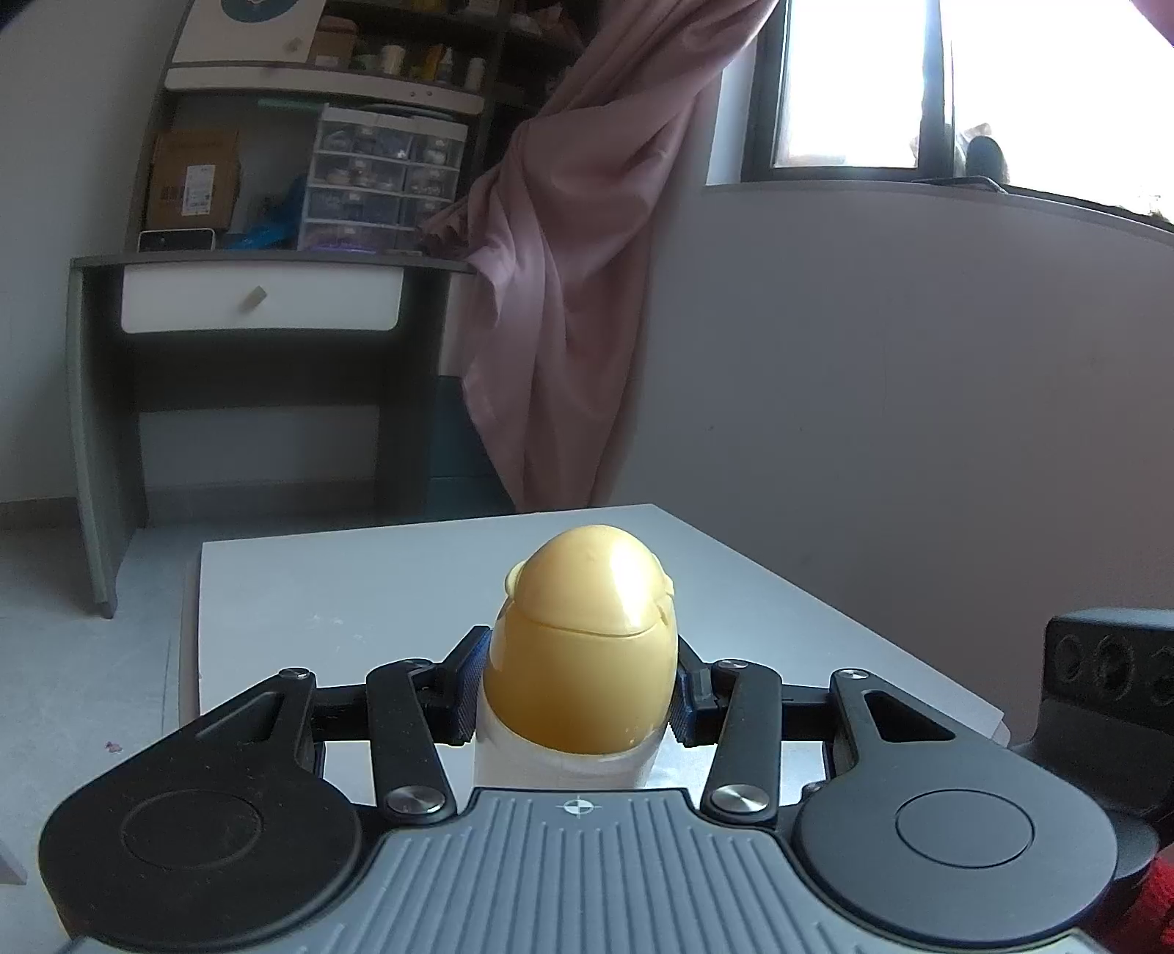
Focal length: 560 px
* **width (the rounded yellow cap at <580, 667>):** 4 centimeters
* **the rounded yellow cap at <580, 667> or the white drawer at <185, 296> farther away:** the white drawer
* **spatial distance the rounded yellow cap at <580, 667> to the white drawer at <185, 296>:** 102 centimeters
